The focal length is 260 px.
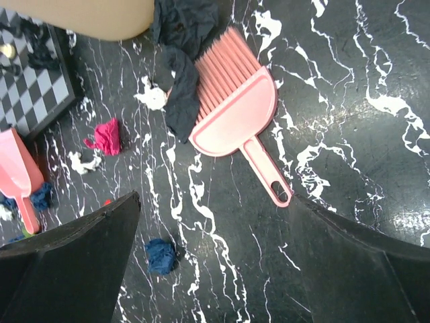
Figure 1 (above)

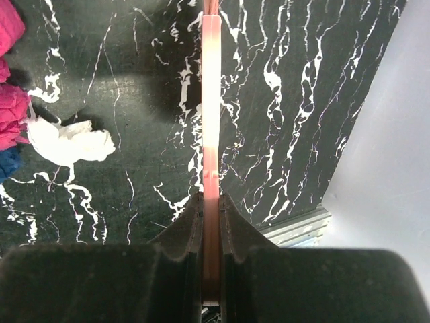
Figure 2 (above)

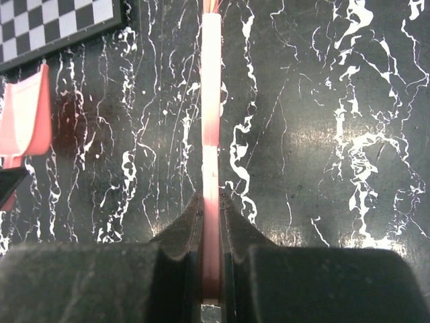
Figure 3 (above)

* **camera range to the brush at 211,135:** 0.14m
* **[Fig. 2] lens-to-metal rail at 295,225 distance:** 0.49m
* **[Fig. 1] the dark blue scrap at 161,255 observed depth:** 0.34m
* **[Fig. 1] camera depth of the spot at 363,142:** 0.24m
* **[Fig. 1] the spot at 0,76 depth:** 0.53m
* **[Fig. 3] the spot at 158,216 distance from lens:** 0.37m
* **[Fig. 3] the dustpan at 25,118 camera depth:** 0.39m
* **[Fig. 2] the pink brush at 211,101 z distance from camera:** 0.13m
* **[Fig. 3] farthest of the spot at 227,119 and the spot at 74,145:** The spot at 74,145
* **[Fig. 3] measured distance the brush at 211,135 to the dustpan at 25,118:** 0.38m
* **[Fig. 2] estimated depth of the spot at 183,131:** 0.27m
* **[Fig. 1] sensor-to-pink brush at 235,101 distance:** 0.29m
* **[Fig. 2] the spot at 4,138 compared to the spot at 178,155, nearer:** The spot at 4,138
